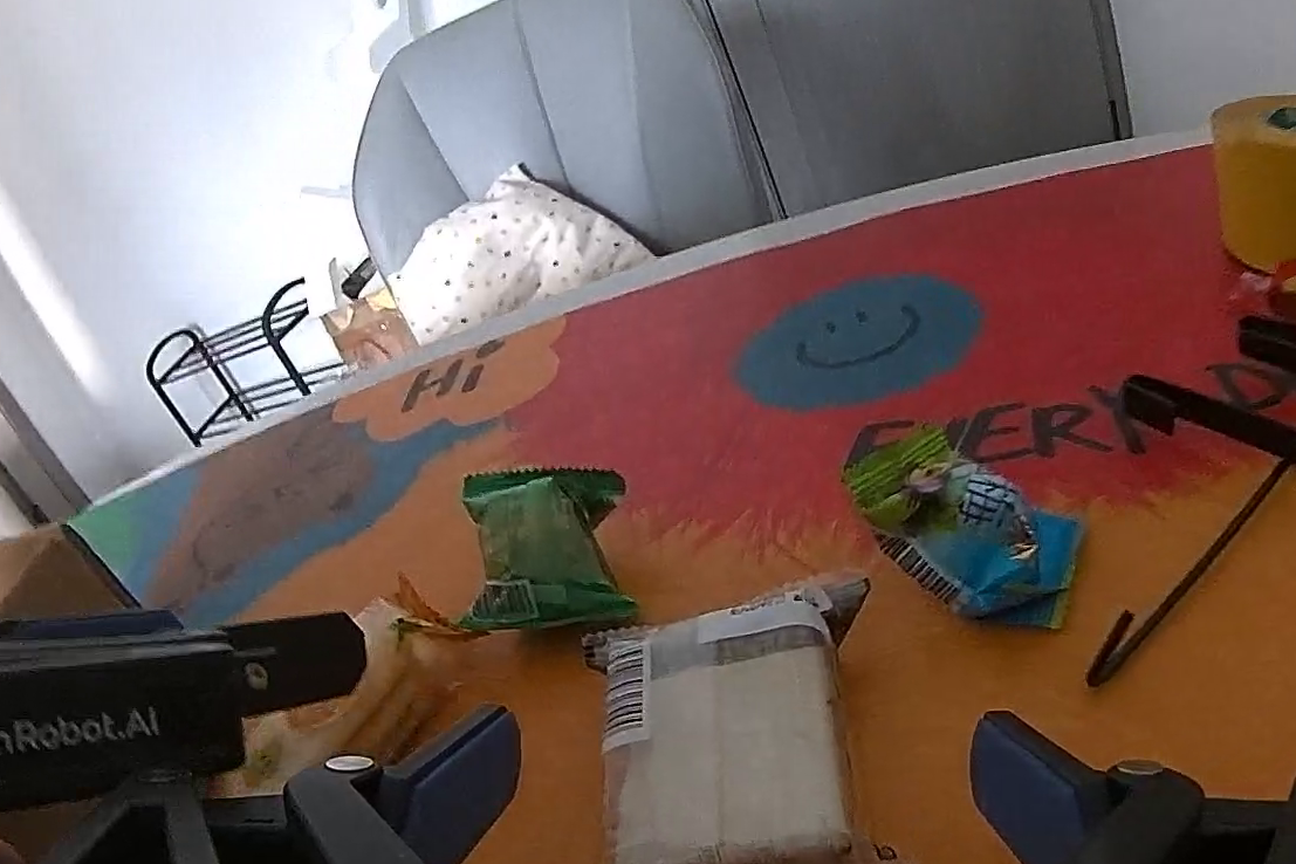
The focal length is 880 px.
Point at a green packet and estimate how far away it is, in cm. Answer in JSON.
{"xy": [547, 575], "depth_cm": 24.0}
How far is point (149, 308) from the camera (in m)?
2.08
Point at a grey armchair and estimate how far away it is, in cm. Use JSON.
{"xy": [592, 83], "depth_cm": 88.9}
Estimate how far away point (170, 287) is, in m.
2.04
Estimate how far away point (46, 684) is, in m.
0.08
